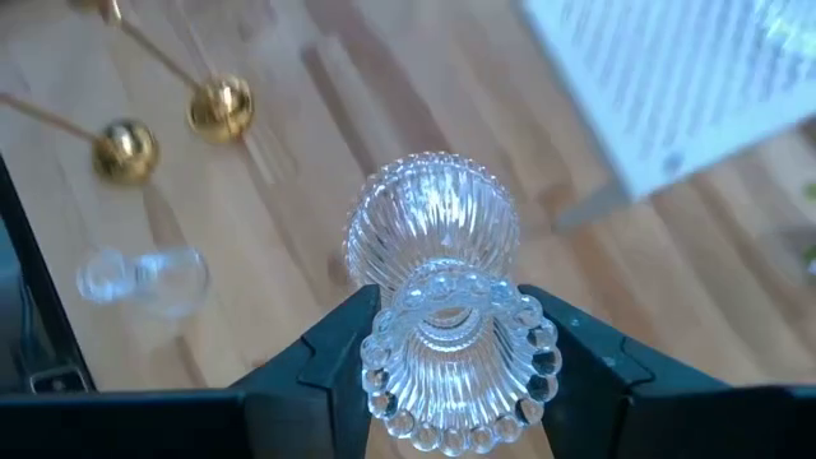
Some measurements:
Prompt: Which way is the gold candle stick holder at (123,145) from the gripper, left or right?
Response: left

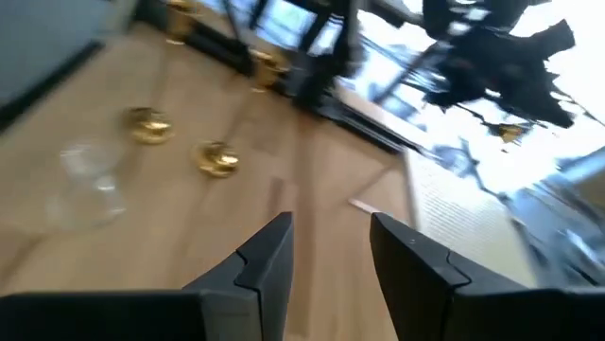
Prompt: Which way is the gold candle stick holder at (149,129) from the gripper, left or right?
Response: left

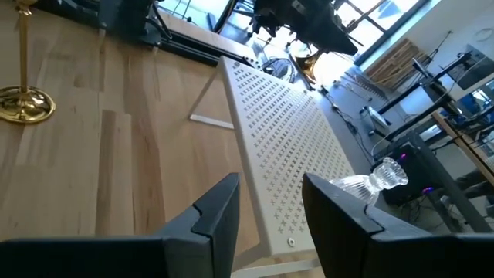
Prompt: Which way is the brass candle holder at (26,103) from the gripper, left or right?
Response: left

